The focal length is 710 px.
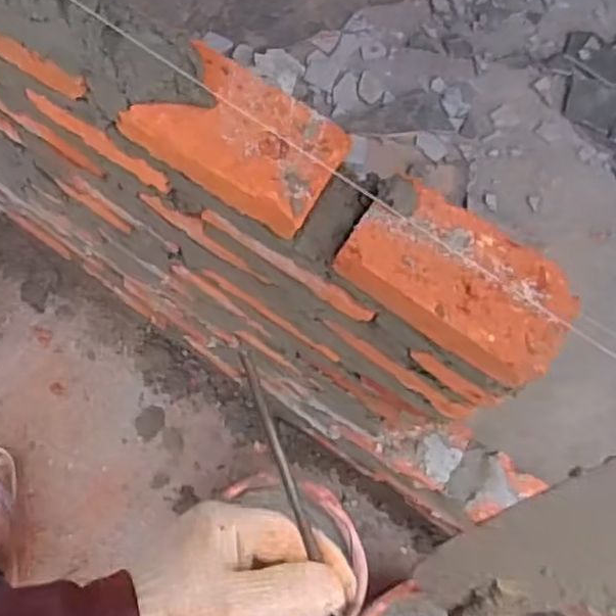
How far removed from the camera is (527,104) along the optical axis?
162.8 centimetres

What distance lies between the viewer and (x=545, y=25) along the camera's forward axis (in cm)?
168.4

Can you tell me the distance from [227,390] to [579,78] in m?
1.047

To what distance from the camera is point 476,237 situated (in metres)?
0.651

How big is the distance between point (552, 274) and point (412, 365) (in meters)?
0.162

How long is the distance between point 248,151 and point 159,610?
0.395 m

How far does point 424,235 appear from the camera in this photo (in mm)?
641

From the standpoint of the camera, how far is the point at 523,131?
160.6 cm

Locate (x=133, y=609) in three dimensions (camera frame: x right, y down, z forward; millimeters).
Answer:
(-89, 146, 355)

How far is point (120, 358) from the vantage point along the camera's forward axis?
1.318 meters

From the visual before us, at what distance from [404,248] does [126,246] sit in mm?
467

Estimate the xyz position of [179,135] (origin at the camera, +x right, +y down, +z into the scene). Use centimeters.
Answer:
(-11.9, -15.8, 61.8)

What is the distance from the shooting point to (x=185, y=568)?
37.6cm

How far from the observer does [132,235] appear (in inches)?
34.95

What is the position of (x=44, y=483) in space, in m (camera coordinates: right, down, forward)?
(-0.481, 0.312, 1.244)

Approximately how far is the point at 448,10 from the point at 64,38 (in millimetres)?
1257

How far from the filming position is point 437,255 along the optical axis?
63.5 cm
